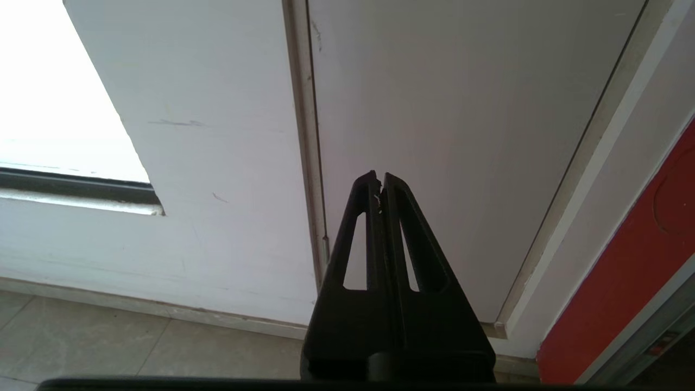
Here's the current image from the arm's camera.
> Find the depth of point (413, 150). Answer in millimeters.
roughly 727 millimeters
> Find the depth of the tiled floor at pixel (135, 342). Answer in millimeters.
roughly 1205 millimeters
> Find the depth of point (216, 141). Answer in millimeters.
roughly 756 millimeters
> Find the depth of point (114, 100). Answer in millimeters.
roughly 728 millimeters
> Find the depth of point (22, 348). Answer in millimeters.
roughly 1201 millimeters
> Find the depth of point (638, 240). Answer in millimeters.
roughly 643 millimeters
